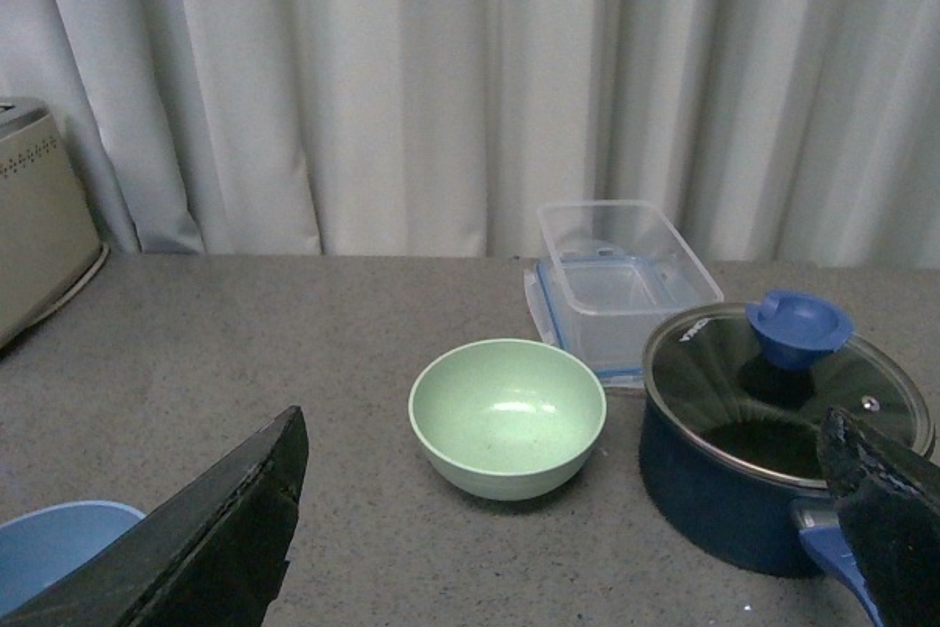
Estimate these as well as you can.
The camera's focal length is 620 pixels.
Q: What's the distance from the claw tips to the green bowl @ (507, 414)?
A: Around 38 centimeters.
